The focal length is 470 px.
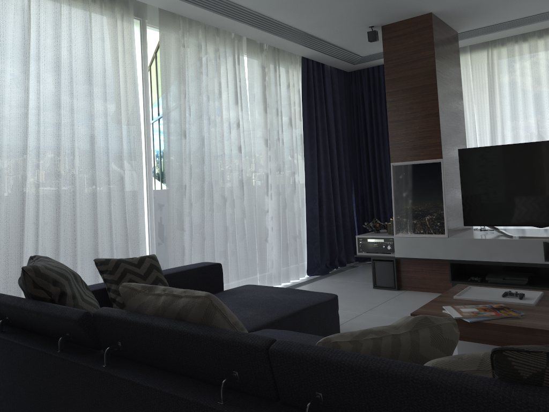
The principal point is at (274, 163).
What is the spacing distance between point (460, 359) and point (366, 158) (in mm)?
5260

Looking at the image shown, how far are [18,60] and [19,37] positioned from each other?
15 centimetres

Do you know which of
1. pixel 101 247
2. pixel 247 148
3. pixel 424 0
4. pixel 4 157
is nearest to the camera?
pixel 4 157

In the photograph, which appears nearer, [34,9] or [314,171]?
[34,9]

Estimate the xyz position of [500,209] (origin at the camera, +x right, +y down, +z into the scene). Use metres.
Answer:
(1.96, 0.40, 4.10)

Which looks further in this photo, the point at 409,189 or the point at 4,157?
the point at 409,189

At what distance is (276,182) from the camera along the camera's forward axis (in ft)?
16.5

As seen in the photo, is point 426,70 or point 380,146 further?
point 380,146

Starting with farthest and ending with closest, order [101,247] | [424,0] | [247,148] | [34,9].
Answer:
[247,148]
[424,0]
[101,247]
[34,9]

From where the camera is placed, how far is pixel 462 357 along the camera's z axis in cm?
109

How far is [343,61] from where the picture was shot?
5.89 meters

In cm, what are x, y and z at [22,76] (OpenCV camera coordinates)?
(-161, -56, 304)

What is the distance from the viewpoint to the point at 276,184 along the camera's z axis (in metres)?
5.04

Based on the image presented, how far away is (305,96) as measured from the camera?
18.3 feet

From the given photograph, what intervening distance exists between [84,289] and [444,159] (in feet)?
10.6

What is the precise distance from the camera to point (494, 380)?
3.05 feet

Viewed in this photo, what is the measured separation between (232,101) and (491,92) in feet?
9.76

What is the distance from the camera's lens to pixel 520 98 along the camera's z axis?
527 cm

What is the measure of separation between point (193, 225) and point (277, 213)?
3.78 feet

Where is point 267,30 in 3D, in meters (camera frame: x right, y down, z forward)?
(-0.07, -1.29, 4.59)

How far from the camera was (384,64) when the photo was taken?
4.61 m

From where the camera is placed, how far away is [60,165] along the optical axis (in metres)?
3.19

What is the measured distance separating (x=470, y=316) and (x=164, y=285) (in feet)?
5.58
